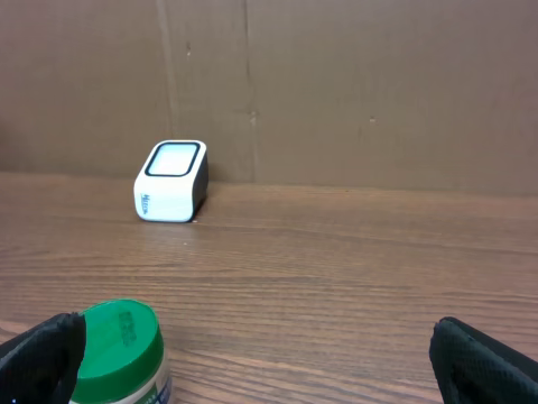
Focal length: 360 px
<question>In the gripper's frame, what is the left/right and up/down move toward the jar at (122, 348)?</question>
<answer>Jog 8.5 centimeters left and 10.4 centimeters down.</answer>
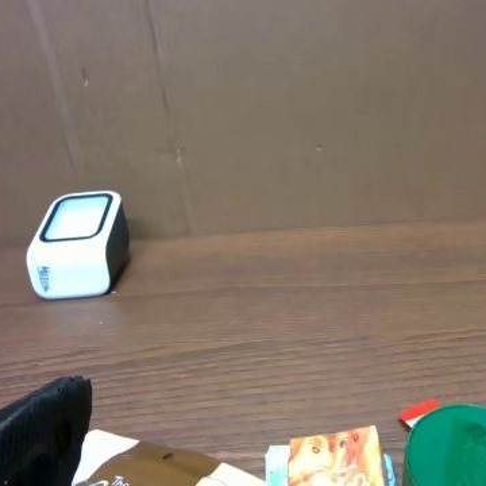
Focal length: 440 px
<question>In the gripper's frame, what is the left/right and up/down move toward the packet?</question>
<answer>Jog 1.6 centimeters right and 13.0 centimeters down.</answer>
